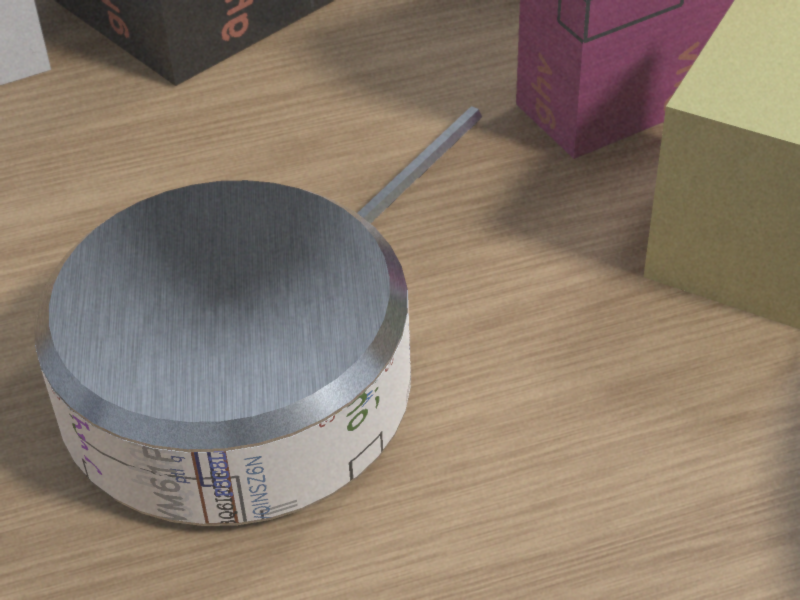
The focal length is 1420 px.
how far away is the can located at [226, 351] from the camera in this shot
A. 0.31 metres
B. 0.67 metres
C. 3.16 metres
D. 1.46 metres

A.

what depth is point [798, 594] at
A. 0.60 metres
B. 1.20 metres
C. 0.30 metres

C.

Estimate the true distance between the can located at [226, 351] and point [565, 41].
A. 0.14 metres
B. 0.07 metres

A.

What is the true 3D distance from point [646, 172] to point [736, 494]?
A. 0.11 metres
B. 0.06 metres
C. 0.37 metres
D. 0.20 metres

A.

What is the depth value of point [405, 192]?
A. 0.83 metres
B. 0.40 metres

B.

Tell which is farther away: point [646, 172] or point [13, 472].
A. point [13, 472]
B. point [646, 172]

B.

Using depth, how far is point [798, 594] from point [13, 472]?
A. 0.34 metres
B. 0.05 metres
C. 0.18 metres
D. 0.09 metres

C.

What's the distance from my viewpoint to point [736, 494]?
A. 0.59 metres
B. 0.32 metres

B.

